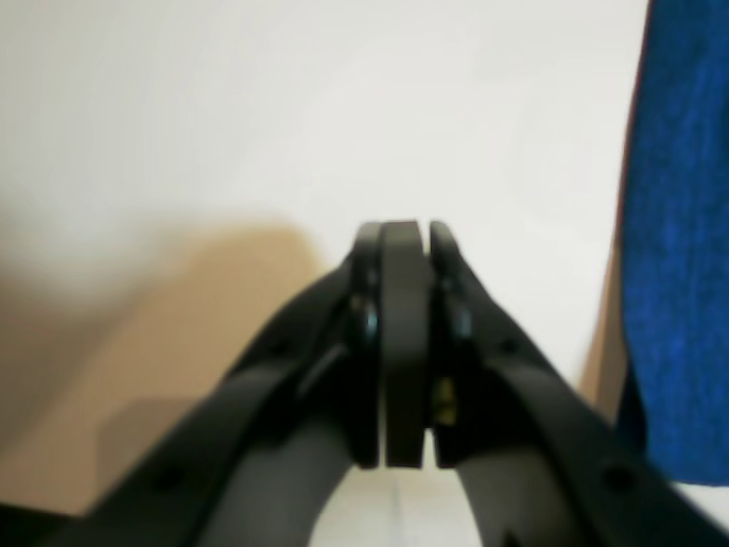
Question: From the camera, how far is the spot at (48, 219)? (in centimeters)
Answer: Depth: 17.3 cm.

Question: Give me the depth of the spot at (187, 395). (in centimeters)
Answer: Depth: 16.7 cm.

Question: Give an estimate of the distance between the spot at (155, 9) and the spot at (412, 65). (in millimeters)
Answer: Just about 76 mm.

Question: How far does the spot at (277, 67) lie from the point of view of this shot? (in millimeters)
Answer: About 165 mm from the camera.

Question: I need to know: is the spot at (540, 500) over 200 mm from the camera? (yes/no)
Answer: No.

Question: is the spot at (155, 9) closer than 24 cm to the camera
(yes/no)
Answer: Yes.

